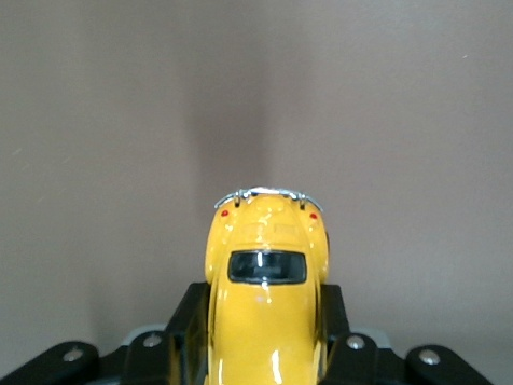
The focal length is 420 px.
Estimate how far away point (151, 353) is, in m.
0.111
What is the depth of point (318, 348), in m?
0.143
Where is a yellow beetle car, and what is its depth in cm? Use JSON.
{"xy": [266, 249], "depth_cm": 14.2}
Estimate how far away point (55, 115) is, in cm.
28.4
